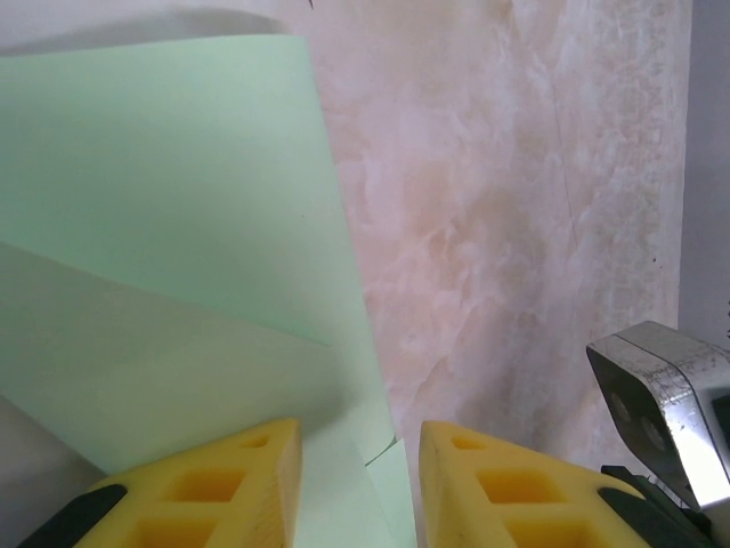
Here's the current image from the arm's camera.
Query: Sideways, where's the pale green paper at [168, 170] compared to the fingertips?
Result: My estimate is 32 millimetres left.
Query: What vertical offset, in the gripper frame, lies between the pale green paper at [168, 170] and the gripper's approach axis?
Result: Estimate: 56 millimetres up.
